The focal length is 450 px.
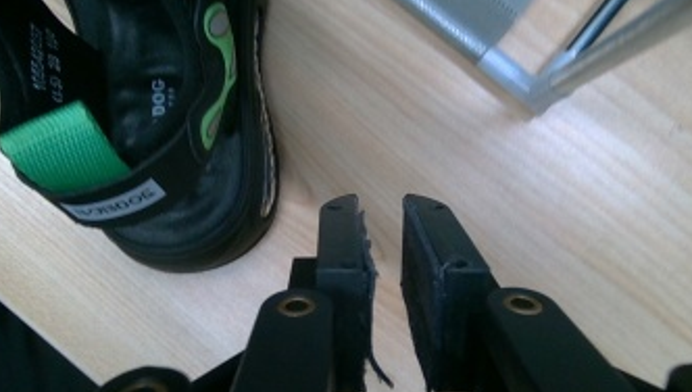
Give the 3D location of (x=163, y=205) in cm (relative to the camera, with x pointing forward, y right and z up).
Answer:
(12.9, -5.2, -0.3)

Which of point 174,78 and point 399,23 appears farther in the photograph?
point 399,23

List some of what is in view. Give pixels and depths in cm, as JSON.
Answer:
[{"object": "green heel strap", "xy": [63, 147], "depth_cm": 10.2}]

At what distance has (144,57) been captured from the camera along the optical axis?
175 millimetres

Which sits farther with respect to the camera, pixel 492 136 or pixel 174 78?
pixel 492 136

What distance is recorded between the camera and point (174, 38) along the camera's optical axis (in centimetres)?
17.7

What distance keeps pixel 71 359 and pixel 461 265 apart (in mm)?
187

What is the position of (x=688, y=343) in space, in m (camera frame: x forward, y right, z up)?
(0.196, 0.149, -0.064)

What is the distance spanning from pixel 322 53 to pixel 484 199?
0.096 metres

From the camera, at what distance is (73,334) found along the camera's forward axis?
0.192 metres

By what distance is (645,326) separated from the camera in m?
0.196

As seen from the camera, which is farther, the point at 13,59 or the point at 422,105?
the point at 422,105

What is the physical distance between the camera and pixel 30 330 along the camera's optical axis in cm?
25.3

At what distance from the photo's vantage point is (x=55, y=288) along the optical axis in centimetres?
19.2

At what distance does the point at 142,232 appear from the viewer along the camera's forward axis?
6.43 inches

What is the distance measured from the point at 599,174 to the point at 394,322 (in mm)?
111

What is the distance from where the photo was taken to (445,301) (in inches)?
3.02

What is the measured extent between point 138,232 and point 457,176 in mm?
130
